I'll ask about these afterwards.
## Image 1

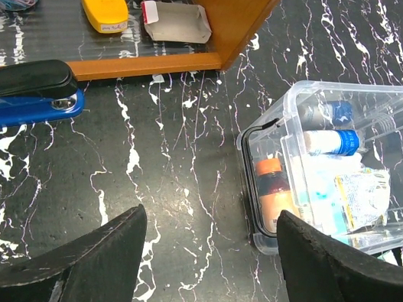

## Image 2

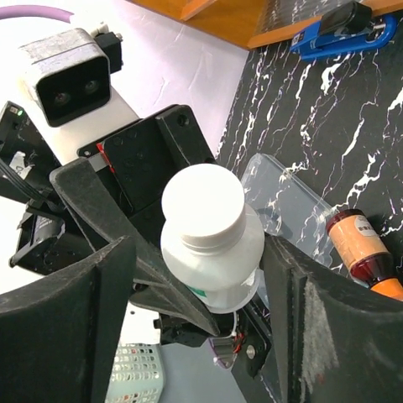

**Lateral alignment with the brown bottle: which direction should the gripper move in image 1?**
right

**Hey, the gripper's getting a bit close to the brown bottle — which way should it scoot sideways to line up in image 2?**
right

